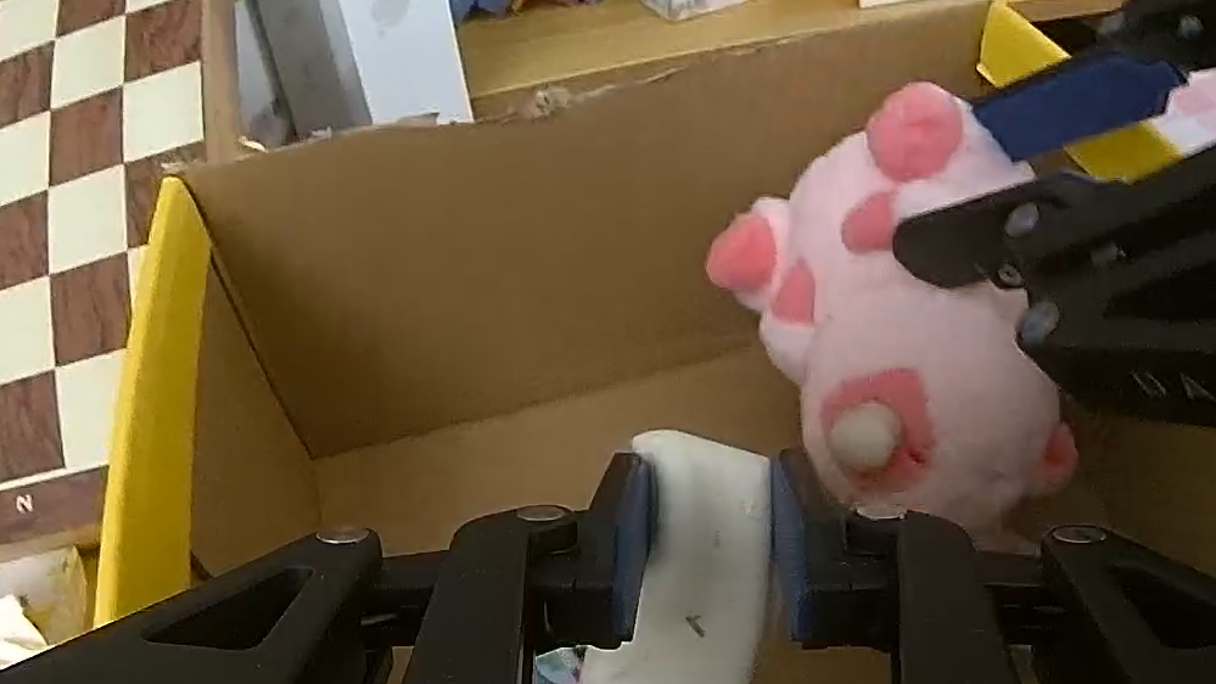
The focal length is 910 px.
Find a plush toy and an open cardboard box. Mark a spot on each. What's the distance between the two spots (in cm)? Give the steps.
Plush toy: pixel (884, 340), depth ≈ 19.3 cm
Open cardboard box: pixel (494, 254), depth ≈ 24.7 cm
Offset across the image ≈ 9.9 cm
Depth offset = 24.7 - 19.3 = 5.4 cm
Total distance = sqrt(offset across the image^2 + depth offset^2) = sqrt(9.9^2 + 5.4^2) = 11.3 cm
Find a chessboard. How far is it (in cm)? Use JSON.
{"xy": [44, 169], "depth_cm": 24.2}
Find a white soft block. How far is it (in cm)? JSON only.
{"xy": [695, 571], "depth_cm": 14.3}
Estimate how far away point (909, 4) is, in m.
0.42
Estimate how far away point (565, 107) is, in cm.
22.7
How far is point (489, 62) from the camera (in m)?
0.39
